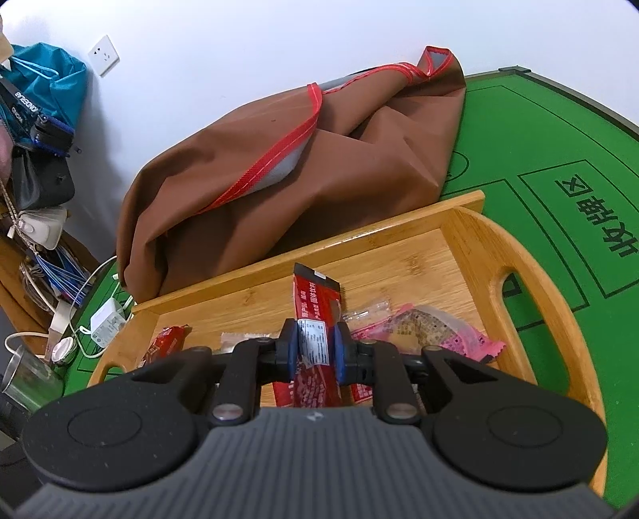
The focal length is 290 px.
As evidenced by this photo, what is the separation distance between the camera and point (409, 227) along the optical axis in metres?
0.220

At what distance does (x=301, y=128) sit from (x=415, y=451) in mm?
225

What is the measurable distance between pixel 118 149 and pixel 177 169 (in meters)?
0.651

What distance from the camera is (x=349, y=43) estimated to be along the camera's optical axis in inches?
19.90

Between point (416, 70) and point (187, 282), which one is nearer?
point (187, 282)

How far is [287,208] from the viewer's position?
225mm

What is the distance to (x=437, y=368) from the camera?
0.073 m

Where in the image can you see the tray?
(471, 224)

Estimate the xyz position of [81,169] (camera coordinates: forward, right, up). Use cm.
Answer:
(74.6, -78.8, 28.8)

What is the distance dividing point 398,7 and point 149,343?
2.335 ft

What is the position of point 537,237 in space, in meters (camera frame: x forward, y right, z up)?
(0.181, 0.170, 0.013)

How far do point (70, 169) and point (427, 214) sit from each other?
110.8 centimetres

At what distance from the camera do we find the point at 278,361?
0.304 feet

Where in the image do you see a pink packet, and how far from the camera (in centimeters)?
(431,325), 13.3 centimeters

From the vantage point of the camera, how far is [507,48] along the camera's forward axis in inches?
17.31

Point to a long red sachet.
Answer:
[316,319]

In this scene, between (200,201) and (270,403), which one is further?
(200,201)

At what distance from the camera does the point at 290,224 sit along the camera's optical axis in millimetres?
233

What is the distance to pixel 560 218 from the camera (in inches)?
7.12
